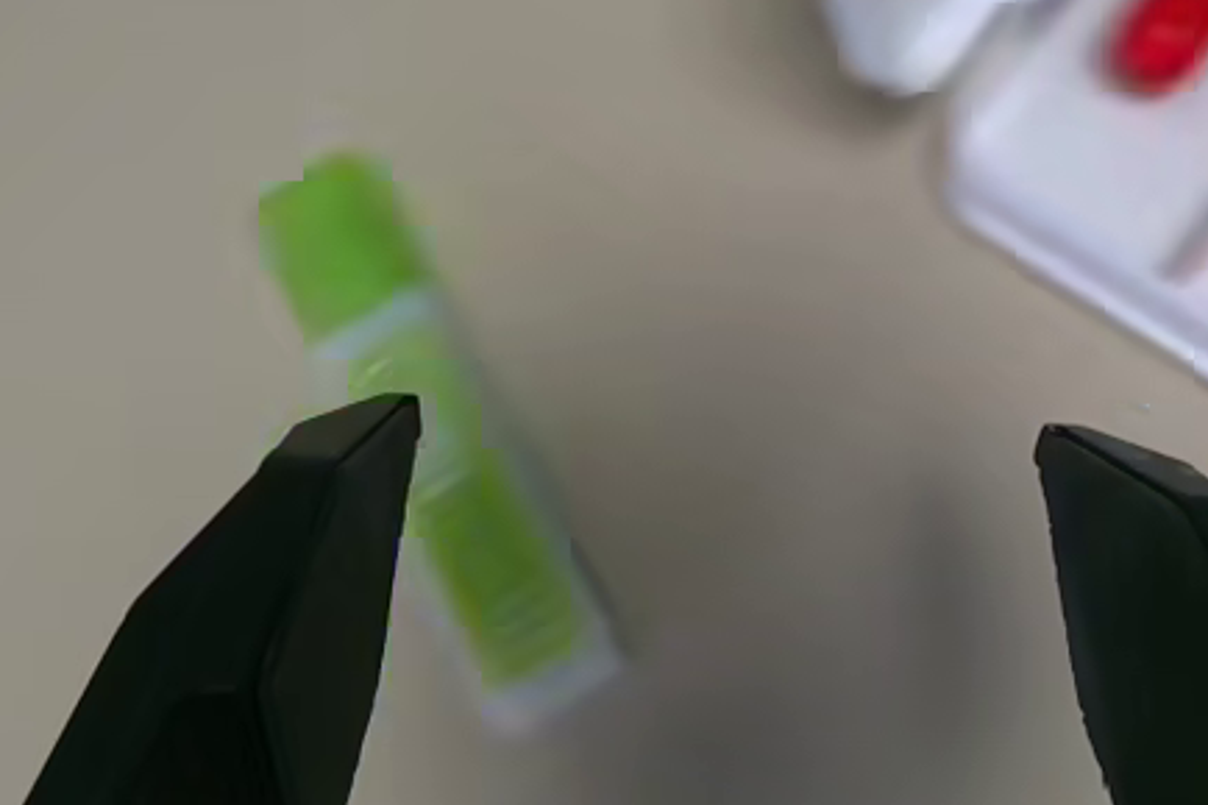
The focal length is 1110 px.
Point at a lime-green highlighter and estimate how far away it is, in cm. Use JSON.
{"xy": [513, 605], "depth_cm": 17.7}
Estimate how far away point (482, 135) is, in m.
0.21
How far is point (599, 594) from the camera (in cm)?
18.5
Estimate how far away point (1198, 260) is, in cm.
17.6
